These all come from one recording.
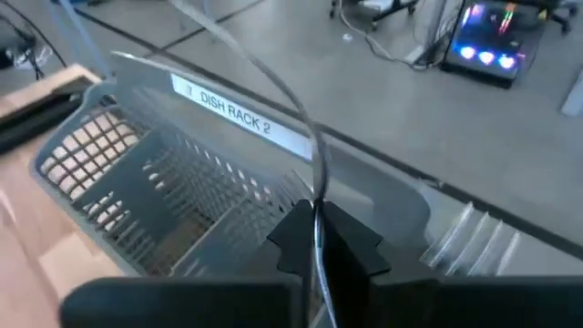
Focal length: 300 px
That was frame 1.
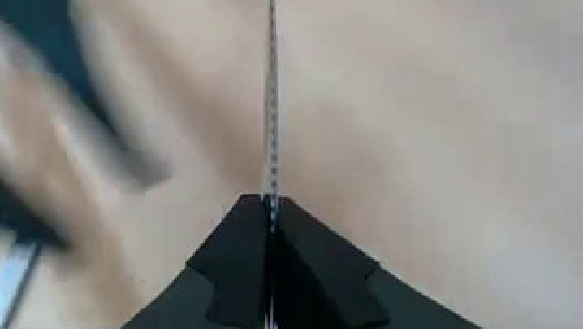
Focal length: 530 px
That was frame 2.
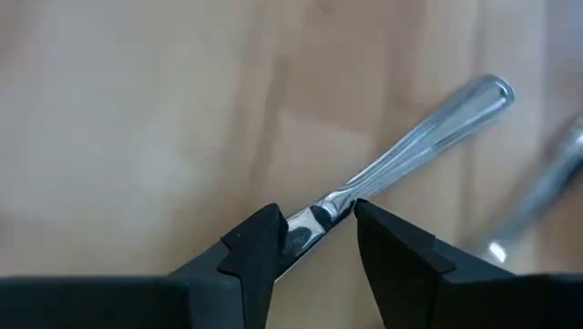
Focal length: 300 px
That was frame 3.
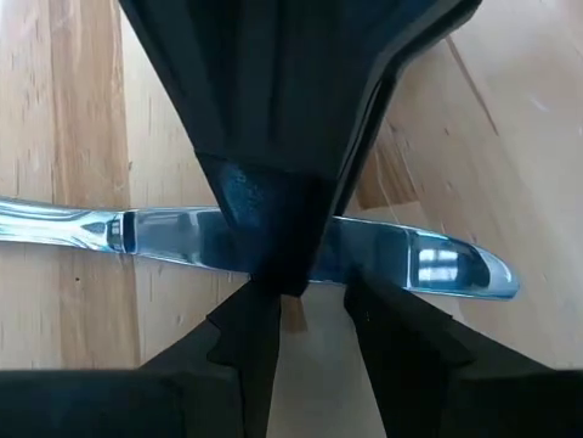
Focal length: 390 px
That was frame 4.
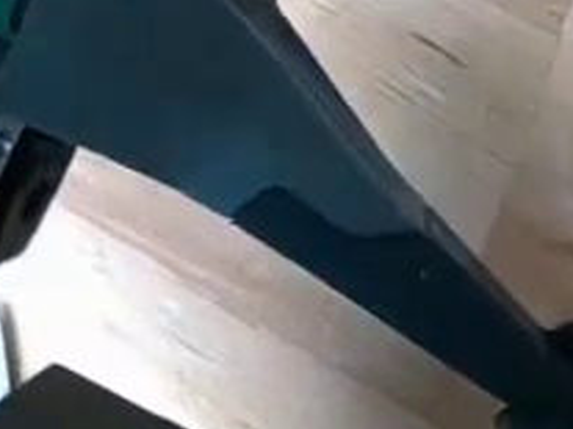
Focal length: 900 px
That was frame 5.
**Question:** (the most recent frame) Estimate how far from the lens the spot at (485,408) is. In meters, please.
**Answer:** About 0.11 m

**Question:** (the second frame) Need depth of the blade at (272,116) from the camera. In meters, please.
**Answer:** About 0.26 m

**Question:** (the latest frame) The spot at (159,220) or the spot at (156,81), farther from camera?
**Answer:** The spot at (159,220)

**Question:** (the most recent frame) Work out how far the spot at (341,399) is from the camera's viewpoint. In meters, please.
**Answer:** About 0.13 m

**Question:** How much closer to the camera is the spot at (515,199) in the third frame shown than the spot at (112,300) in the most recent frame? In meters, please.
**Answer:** 0.05 m

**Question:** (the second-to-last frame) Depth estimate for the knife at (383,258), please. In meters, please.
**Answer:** About 0.11 m

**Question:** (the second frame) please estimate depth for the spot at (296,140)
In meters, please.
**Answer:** About 0.26 m

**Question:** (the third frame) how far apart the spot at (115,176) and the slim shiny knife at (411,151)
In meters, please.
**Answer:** About 0.10 m

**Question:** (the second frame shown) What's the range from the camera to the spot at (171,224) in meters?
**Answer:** About 0.27 m

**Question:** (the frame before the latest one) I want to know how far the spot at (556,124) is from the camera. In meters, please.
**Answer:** About 0.12 m

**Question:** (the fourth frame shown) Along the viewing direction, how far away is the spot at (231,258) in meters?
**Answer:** About 0.11 m

